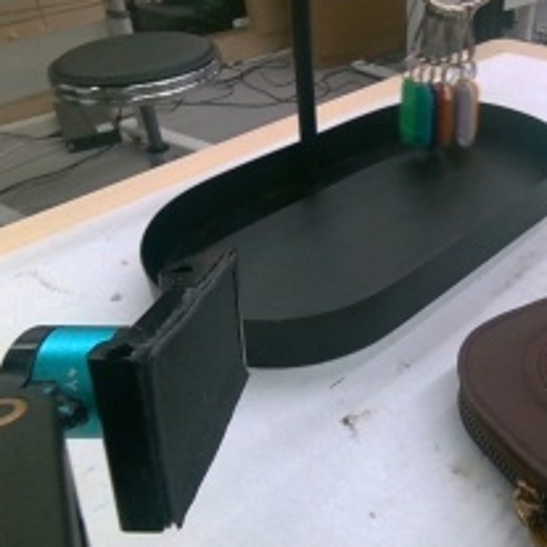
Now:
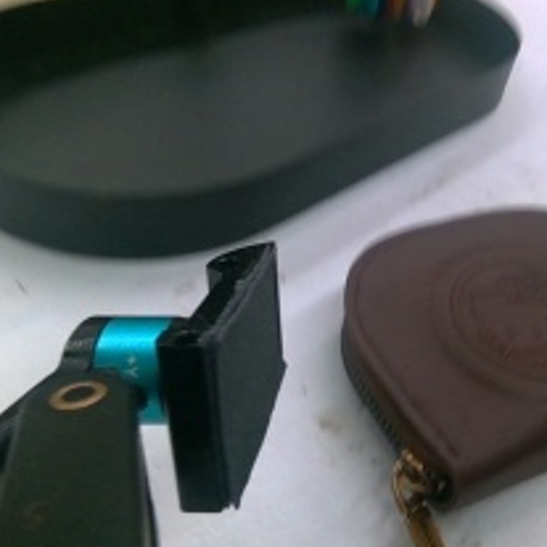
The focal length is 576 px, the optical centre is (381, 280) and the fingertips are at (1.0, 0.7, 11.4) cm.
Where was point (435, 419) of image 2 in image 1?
[539, 454]
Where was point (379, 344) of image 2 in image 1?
[488, 404]
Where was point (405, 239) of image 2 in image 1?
[497, 323]
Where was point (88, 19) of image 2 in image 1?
[236, 192]
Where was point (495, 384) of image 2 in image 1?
out of view
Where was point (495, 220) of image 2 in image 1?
out of view
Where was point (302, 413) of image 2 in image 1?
[438, 465]
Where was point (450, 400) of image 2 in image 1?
out of view
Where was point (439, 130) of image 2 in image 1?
[513, 233]
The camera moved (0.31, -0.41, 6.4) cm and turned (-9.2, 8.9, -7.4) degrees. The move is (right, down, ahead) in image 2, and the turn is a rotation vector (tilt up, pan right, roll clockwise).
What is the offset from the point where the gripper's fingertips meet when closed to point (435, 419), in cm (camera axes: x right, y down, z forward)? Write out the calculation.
In image 1: (539, 454)
Lens distortion: small
With the camera's turn undone = (539, 454) rotated by (9.2, -8.9, 7.4) degrees = (426, 366)
Parallax in y = 366 - 419 = -53 px
Pixels from centre = 366 - 280 = 86 px
Depth = (focal length * move down - pixels from centre * move ahead) / parallax = (576 * (-0.41) - 86 * 6.4) / (-53) = (-236.16 - 550.4) / (-53) = -786.56 / (-53) = 14.8 cm
Right of the camera = (x - centre x) * depth / focal length = (435 - 381) * 14.8 / 576 = 1.4 cm
Down from the camera = (y - centre y) * depth / focal length = (419 - 280) * 14.8 / 576 = 3.6 cm
From the fingertips = (right, down, depth) - fingertips = (1.4, 3.6, 14.8) - (1.0, 0.7, 11.4) = (0.4, 2.9, 3.4) cm
If I closed now, would that point be between the fingertips? no
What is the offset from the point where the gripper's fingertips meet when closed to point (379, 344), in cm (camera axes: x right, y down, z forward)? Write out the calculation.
In image 1: (488, 404)
Lens distortion: small
With the camera's turn undone = (488, 404) rotated by (9.2, -8.9, 7.4) degrees = (386, 315)
Parallax in y = 315 - 344 = -29 px
Pixels from centre = 315 - 280 = 35 px
Depth = (focal length * move down - pixels from centre * move ahead) / parallax = (576 * (-0.41) - 35 * 6.4) / (-29) = (-236.16 - 224) / (-29) = -460.16 / (-29) = 15.9 cm
Right of the camera = (x - centre x) * depth / focal length = (379 - 381) * 15.9 / 576 = -0.1 cm
Down from the camera = (y - centre y) * depth / focal length = (344 - 280) * 15.9 / 576 = 1.8 cm
From the fingertips = (right, down, depth) - fingertips = (-0.1, 1.8, 15.9) - (1.0, 0.7, 11.4) = (-1.1, 1.1, 4.5) cm
If I closed now, would that point be between the fingertips? no
